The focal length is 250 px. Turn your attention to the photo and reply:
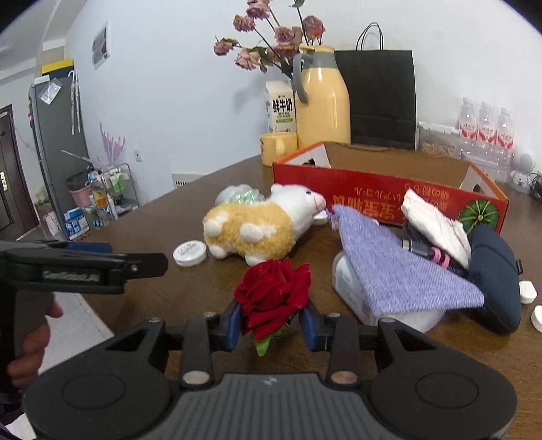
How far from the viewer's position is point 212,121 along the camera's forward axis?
1025mm

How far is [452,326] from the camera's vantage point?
0.160 meters

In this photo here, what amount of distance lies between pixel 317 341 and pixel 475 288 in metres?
0.137

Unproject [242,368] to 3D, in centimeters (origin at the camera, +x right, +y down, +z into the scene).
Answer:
(-2.0, 8.6, 15.9)

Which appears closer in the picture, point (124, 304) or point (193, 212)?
point (124, 304)

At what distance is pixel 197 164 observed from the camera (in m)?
1.205

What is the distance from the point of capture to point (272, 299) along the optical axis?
4.83 inches

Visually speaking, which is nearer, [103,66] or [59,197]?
[103,66]

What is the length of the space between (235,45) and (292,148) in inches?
17.04

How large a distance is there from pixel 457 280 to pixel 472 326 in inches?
2.20

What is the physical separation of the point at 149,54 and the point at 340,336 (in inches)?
63.54

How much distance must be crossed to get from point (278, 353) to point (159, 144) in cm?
147.0

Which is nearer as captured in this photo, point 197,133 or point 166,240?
point 166,240

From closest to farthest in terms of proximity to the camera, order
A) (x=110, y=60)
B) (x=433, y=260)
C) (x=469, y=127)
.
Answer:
(x=433, y=260), (x=469, y=127), (x=110, y=60)

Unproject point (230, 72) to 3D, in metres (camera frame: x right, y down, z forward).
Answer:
(-0.167, -0.705, 0.853)

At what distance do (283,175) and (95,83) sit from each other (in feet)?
7.399

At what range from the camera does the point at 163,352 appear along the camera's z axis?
0.258 ft

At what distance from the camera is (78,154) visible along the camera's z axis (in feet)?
6.305

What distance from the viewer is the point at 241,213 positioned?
248 millimetres

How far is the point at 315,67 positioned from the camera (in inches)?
19.14

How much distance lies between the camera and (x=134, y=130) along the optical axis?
137.3 centimetres

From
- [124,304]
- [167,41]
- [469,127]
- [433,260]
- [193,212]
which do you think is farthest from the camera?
[167,41]

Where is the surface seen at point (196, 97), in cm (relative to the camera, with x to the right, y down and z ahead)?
(-35.1, -68.8, 100.2)
